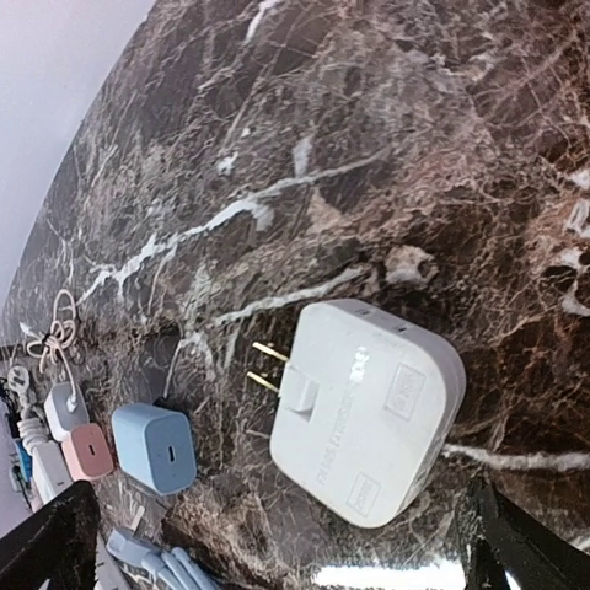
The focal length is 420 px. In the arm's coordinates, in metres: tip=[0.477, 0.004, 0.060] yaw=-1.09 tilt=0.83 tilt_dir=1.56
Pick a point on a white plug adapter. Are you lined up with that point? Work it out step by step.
White plug adapter: pixel (374, 384)
Going straight down, the gripper lands at: (359, 460)
Error right in the picture ≈ 0.003 m
Error up in the picture ≈ 0.025 m
Picture right, in the arm's axes = (cos(yaw), sin(yaw)) = (cos(-1.09), sin(-1.09)) = (0.462, -0.887)
Picture up, in the arm's axes = (-sin(yaw), cos(yaw)) = (0.887, 0.462)
Move = error right × picture right + error up × picture up = 0.003 × (0.462, -0.887) + 0.025 × (0.887, 0.462) = (0.024, 0.009) m
Goal = tip + move = (0.477, 0.004) + (0.024, 0.009) = (0.501, 0.013) m
Length of the move = √(0.024² + 0.009²) = 0.026 m
Lined up (within 0.02 m)? 0.026 ≥ 0.02, so no
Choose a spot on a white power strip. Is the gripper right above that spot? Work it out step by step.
White power strip: pixel (51, 472)
Going straight down, the gripper lands at: (359, 460)
Error right in the picture ≈ -0.365 m
Error up in the picture ≈ -0.158 m
Picture right, in the arm's axes = (cos(yaw), sin(yaw)) = (cos(-1.09), sin(-1.09)) = (0.462, -0.887)
Picture up, in the arm's axes = (-sin(yaw), cos(yaw)) = (0.887, 0.462)
Move = error right × picture right + error up × picture up = -0.365 × (0.462, -0.887) + (-0.158) × (0.887, 0.462) = (-0.309, 0.251) m
Goal = tip + move = (0.477, 0.004) + (-0.309, 0.251) = (0.168, 0.255) m
Length of the move = √((-0.309)² + 0.251²) = 0.398 m
Lined up (within 0.02 m)? 0.398 ≥ 0.02, so no
